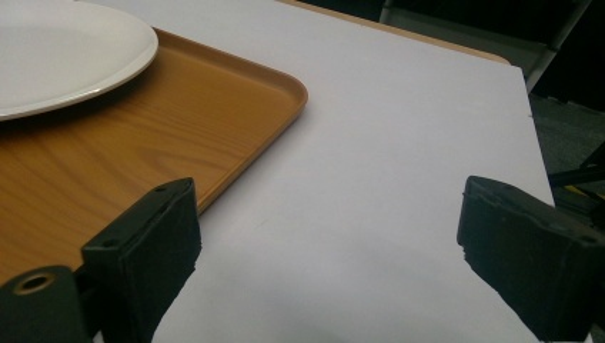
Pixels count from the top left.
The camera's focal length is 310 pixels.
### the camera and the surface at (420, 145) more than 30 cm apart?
no

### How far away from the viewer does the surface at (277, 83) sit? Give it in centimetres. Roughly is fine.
25

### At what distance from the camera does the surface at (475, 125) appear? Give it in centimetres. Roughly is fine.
26

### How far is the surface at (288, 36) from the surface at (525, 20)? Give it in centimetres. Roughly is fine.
155

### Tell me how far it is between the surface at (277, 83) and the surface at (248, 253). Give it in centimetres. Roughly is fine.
15

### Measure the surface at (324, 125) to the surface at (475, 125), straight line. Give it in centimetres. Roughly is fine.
14

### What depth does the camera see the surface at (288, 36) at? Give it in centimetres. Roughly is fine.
35

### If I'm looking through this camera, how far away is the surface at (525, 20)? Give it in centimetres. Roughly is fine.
139

